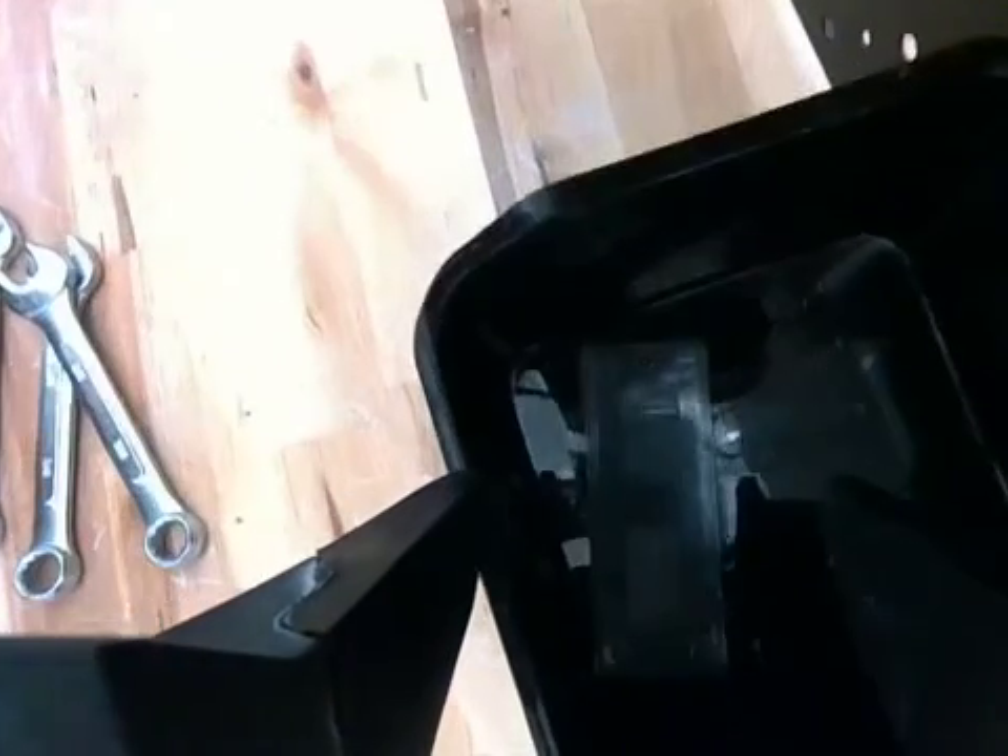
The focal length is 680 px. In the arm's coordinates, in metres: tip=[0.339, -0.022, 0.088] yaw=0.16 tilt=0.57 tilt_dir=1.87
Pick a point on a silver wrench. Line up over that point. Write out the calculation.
Silver wrench: pixel (34, 295)
Going straight down, the gripper lands at: (659, 500)
Gap right in the image: about -0.194 m
Gap up in the image: about 0.064 m
Image right, in the arm's axes = (cos(yaw), sin(yaw)) = (cos(0.16), sin(0.16)) = (0.987, 0.159)
Image up, in the arm's axes = (-sin(yaw), cos(yaw)) = (-0.159, 0.987)
Move = gap right * image right + gap up * image up = -0.194 * (0.987, 0.159) + 0.064 * (-0.159, 0.987) = (-0.202, 0.032) m
New position = tip + move = (0.339, -0.022) + (-0.202, 0.032) = (0.137, 0.010) m
Distance to move = sqrt((-0.202)^2 + 0.032^2) = 0.205 m
Lined up already (within 0.02 m)? 0.205 >= 0.02, so no
